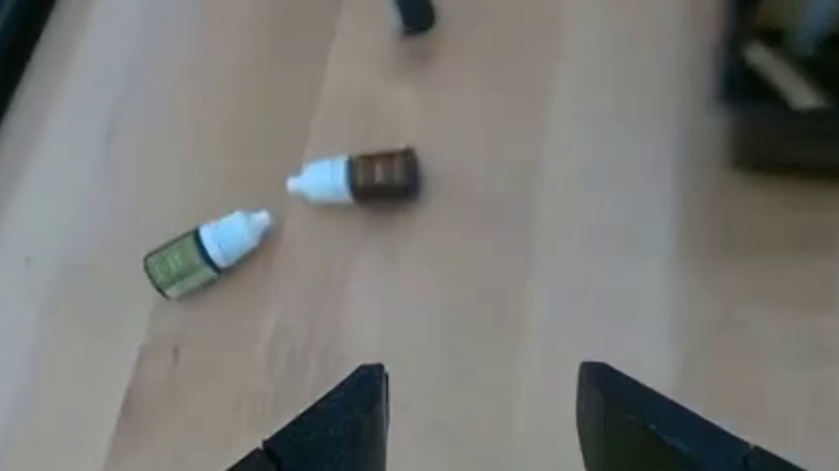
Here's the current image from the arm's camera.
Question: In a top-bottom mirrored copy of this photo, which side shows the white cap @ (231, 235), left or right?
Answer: left

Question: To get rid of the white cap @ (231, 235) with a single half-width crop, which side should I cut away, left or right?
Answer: left

